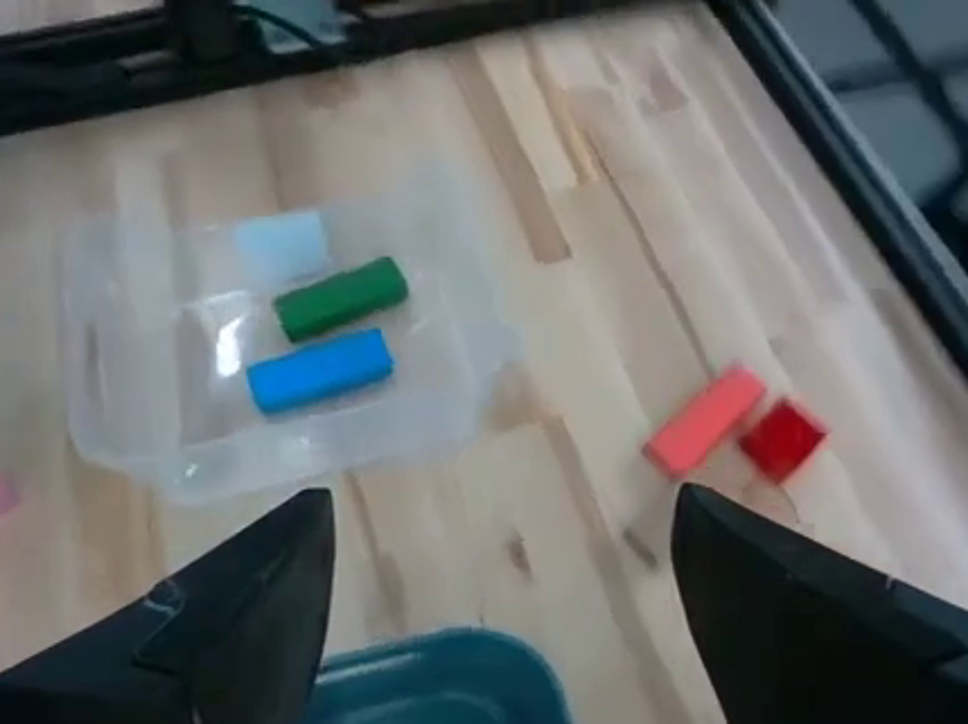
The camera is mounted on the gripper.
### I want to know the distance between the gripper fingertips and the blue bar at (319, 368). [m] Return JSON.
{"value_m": 0.300}

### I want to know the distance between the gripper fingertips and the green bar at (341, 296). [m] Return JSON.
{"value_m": 0.323}

